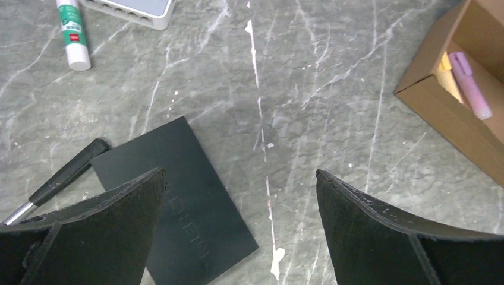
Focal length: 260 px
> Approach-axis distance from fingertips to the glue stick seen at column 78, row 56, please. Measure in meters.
0.157 m
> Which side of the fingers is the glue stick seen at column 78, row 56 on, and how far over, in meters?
left 0.177 m
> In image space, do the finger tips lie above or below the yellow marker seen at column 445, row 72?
below
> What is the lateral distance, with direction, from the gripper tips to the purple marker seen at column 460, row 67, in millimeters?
right 339 mm
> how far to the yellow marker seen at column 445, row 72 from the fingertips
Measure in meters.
0.416 m
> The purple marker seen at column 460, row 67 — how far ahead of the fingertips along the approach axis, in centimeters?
27.4 cm
